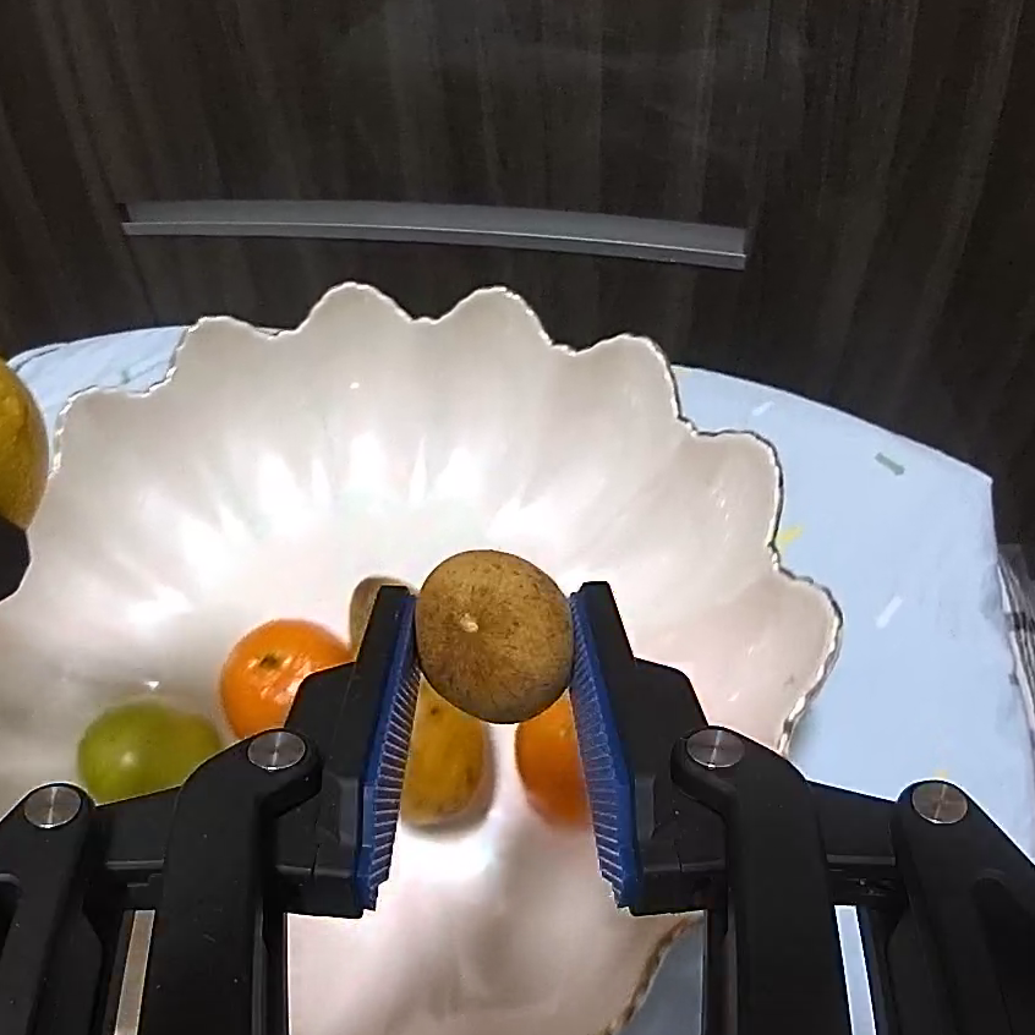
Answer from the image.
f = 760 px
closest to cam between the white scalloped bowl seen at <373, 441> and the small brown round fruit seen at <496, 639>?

small brown round fruit

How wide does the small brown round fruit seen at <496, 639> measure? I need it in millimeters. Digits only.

23

